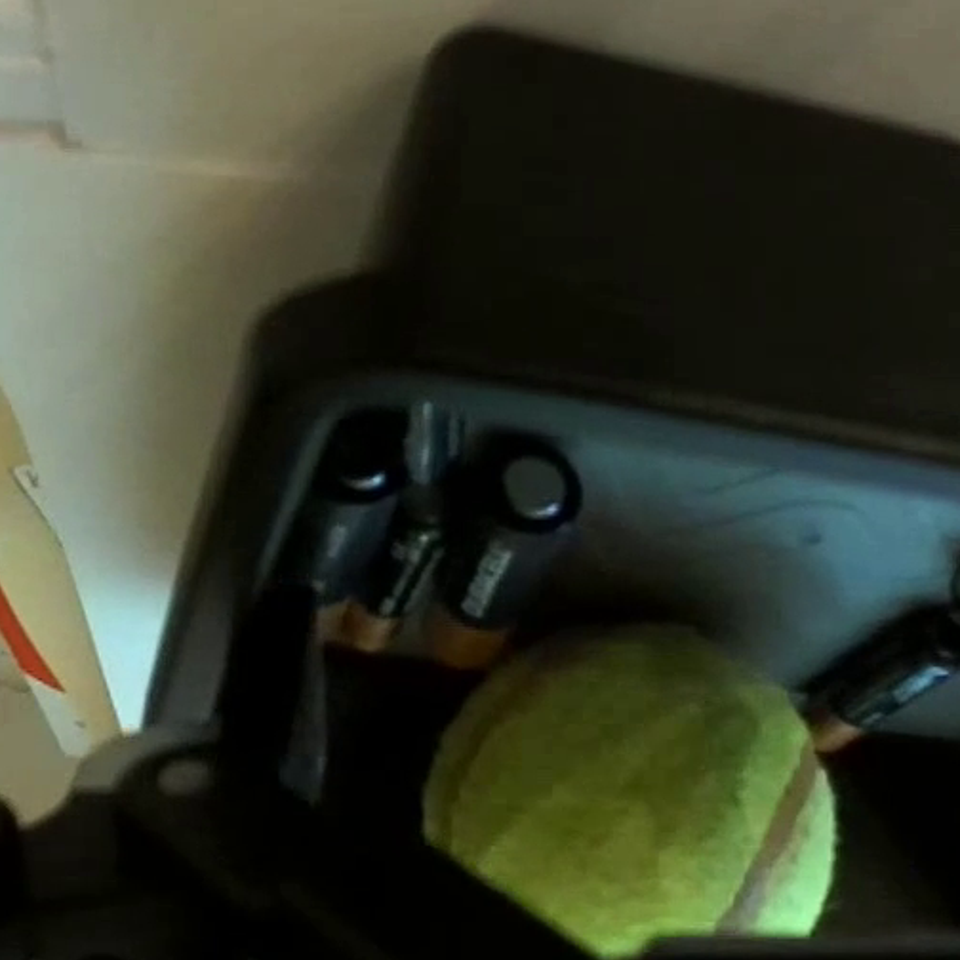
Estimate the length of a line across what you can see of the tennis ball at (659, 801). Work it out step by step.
Real size ≈ 6.0 cm
Endpoints: (482, 682), (823, 911)
Apparent size = sqrt((823 - 482)^2 + (911 - 682)^2) = 411 px
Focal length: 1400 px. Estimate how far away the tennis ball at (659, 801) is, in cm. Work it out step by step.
Depth = focal length * real size / apparent size = 1400 * 6.0 / 411 = 20.4 cm
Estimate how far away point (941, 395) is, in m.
0.109
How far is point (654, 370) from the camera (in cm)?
10.3
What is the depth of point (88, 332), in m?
0.174
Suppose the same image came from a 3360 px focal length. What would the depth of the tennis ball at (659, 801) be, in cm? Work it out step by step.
Depth = focal length * real size / apparent size = 3360 * 6.0 / 411 = 49.1 cm
